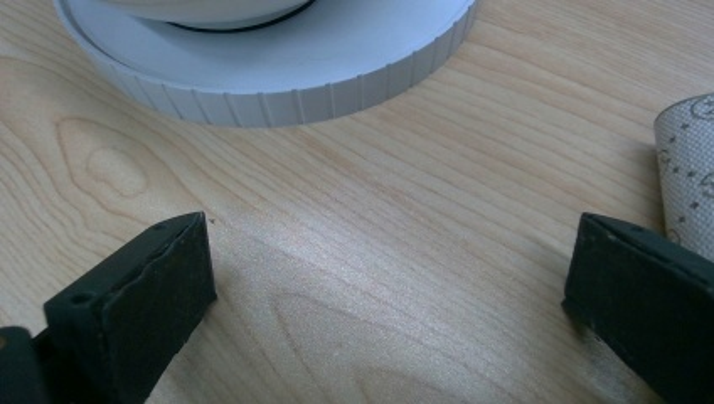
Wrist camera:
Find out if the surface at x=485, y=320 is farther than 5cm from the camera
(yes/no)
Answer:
yes
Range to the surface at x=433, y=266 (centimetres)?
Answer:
approx. 9.8cm
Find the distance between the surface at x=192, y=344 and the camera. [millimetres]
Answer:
approx. 90mm
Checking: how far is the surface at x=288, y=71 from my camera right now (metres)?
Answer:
approx. 0.113m
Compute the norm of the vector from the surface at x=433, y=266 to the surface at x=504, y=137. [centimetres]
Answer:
approx. 5.0cm
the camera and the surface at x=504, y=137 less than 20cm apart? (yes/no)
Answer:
yes
